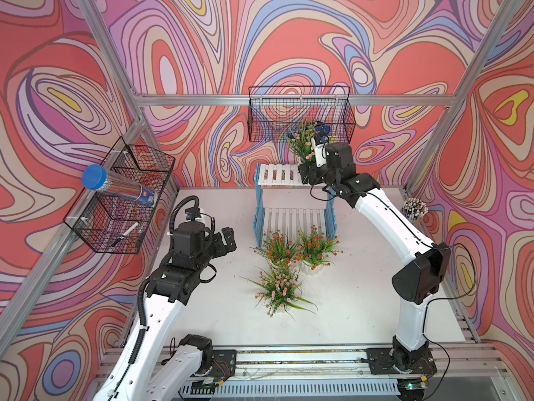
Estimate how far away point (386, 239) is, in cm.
55.9
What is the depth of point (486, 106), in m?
0.801
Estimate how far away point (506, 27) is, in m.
0.727
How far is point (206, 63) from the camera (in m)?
0.837
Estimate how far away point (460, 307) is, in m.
0.902
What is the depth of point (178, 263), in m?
0.527
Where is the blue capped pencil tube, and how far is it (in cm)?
(113, 184), 66.3 cm
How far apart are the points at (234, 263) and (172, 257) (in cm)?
45.3
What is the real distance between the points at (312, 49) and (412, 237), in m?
0.685
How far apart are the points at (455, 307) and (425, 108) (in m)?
0.757
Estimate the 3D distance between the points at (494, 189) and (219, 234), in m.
0.841
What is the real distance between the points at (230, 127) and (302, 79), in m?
0.343
